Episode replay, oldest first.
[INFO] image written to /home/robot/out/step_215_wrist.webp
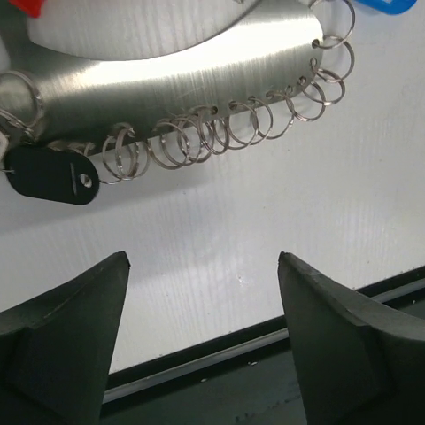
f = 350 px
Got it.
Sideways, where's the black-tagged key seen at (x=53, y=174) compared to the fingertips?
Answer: left by 2.5 in
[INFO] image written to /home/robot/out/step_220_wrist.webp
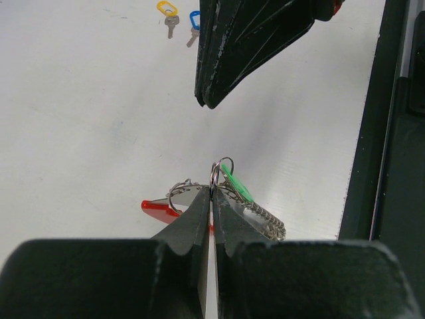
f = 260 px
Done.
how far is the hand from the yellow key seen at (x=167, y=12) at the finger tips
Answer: about 16.4 in
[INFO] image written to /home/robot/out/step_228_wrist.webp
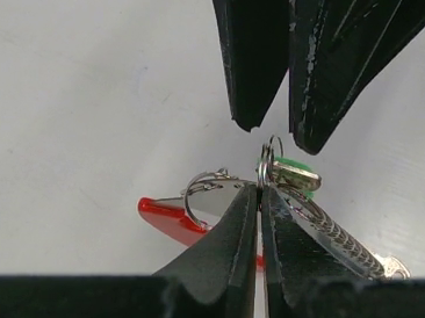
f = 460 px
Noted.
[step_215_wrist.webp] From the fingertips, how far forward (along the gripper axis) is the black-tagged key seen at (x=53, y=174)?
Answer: about 1.0 in
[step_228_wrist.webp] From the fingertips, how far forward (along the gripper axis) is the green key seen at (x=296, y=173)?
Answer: about 0.7 in
